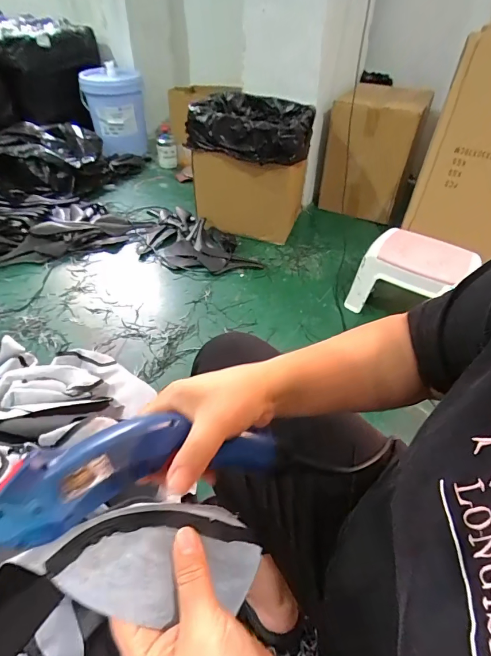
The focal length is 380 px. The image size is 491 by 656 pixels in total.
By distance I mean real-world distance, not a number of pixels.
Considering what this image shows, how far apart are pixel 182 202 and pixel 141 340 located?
3.090 feet

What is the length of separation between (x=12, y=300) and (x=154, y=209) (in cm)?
70.4

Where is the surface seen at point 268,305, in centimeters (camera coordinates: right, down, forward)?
(7.4, -7.2, 120.0)

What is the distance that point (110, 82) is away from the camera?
1.697 metres

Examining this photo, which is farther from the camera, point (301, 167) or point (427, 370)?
point (301, 167)

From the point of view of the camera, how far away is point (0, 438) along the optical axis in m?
0.715

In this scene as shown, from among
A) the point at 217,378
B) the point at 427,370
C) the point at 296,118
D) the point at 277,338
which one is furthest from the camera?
the point at 296,118

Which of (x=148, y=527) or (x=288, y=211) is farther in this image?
(x=288, y=211)

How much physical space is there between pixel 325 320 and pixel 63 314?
79.4 centimetres

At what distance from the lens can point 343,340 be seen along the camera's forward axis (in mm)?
365

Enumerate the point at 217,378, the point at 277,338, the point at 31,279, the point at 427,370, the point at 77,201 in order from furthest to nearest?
1. the point at 77,201
2. the point at 31,279
3. the point at 277,338
4. the point at 427,370
5. the point at 217,378

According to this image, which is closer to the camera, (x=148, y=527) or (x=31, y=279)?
(x=148, y=527)

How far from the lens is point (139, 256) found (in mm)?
1364

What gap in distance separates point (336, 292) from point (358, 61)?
0.959m

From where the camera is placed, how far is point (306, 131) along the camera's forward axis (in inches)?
48.50

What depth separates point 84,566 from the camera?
23.2 cm

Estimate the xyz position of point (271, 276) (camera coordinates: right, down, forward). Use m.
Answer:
(0.088, -0.179, 1.299)

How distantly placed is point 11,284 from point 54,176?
2.049 feet

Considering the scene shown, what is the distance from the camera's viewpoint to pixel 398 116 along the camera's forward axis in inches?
54.89

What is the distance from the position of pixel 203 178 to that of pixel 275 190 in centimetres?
25.5

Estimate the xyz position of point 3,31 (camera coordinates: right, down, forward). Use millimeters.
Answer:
(-973, -1192, 1513)

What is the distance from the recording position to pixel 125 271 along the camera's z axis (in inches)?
50.84

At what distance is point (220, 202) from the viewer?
1.362 meters
